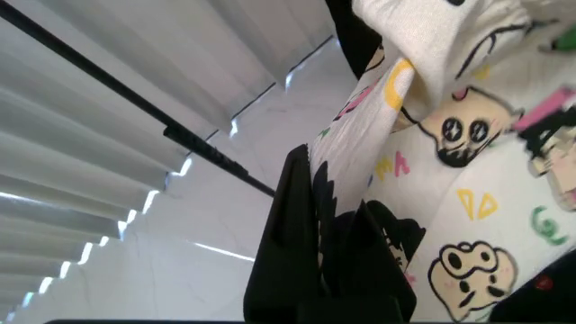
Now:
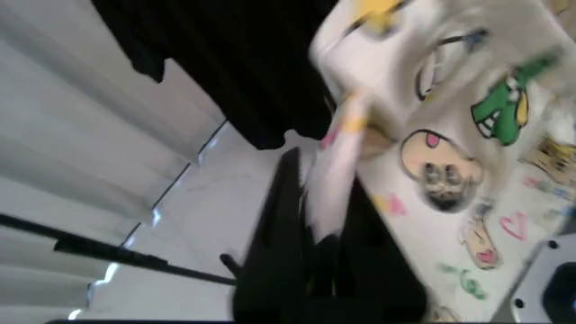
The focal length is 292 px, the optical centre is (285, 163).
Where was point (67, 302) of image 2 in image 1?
[148, 182]
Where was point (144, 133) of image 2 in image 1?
[240, 42]
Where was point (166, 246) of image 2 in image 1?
[238, 157]
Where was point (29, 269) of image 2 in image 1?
[126, 146]
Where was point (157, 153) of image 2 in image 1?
[248, 66]
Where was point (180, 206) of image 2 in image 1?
[257, 124]
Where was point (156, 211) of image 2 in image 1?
[234, 122]
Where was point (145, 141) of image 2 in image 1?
[239, 51]
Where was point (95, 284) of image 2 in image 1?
[172, 174]
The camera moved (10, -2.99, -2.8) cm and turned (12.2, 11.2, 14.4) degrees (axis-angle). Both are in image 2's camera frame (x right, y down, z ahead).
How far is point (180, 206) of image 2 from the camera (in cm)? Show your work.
Same point in image 1: (257, 124)
Lens distortion: small
With the camera's turn undone = (257, 124) rotated by (-12.2, -11.2, -14.4) degrees = (197, 202)
Disparity in x = 197 - 180 = 17 px
Pixels from centre = 197 - 285 = -88 px
Depth = (focal length * move right - pixels from centre * move ahead) / disparity = (292 * 10 - (-88) * (-2.8)) / 17 = (2920 - 246.4) / 17 = 2673.6 / 17 = 157.3 cm
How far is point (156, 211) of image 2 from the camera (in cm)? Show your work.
Same point in image 1: (234, 122)
Lens distortion: small
With the camera's turn undone = (234, 122) rotated by (-12.2, -11.2, -14.4) degrees = (172, 206)
Disparity in x = 172 - 156 = 16 px
Pixels from centre = 172 - 285 = -113 px
Depth = (focal length * move right - pixels from centre * move ahead) / disparity = (292 * 10 - (-113) * (-2.8)) / 16 = (2920 - 316.4) / 16 = 2603.6 / 16 = 162.7 cm
